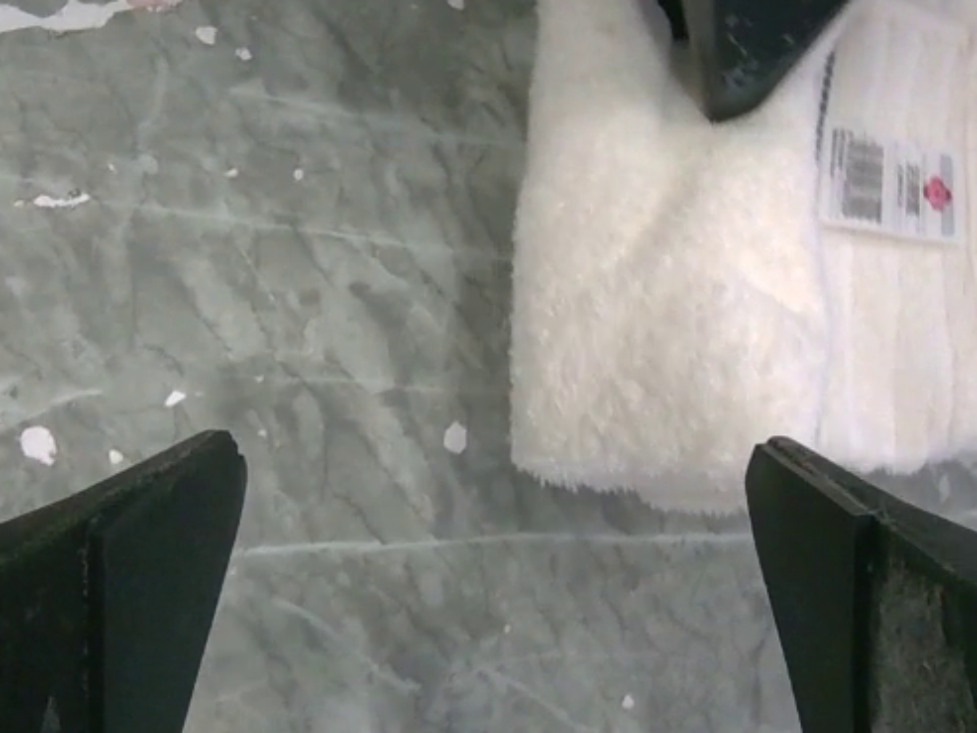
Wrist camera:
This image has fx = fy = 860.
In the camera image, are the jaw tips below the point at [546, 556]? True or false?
False.
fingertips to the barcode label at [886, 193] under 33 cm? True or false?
True.
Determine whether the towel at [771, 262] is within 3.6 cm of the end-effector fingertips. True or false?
False.
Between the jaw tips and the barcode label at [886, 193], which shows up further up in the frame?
The barcode label at [886, 193].
